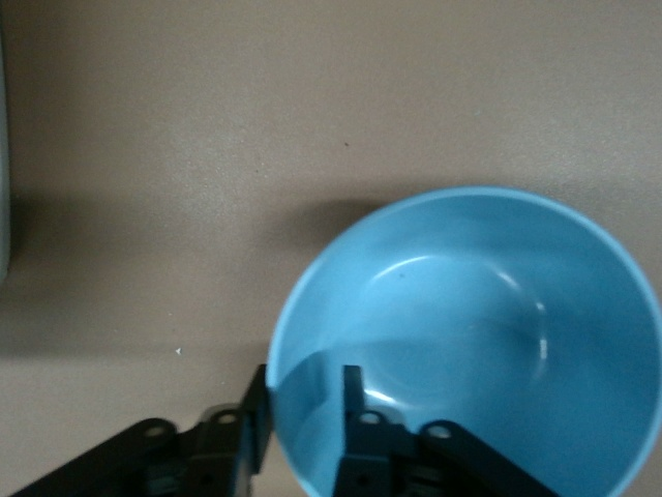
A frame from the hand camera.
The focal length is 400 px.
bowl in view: Yes.
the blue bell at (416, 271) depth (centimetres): Can't see any blue bell.
